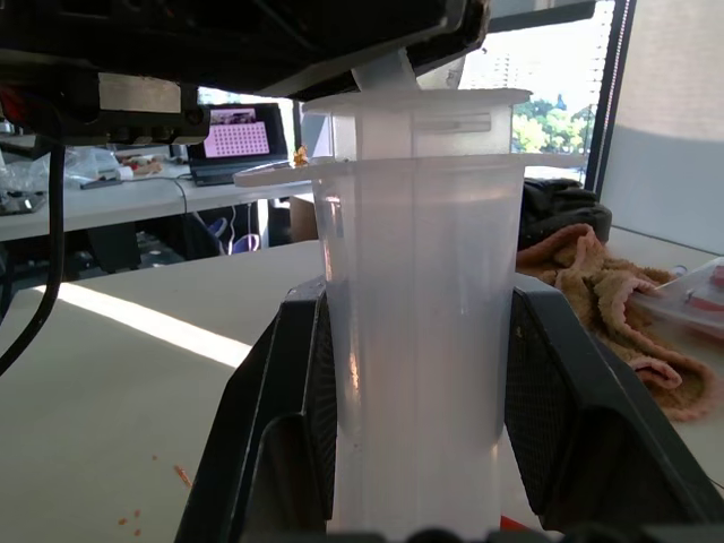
The depth of the point at column 94, row 293 is 0.49m.
The estimated depth of the backlit syringe located at column 419, row 338 from the camera is 0.08m.
The distance separating the backlit syringe located at column 419, row 338 and the point at column 684, row 69 is roughly 0.91m.
The camera is separated from the point at column 380, row 328 by 0.08m.
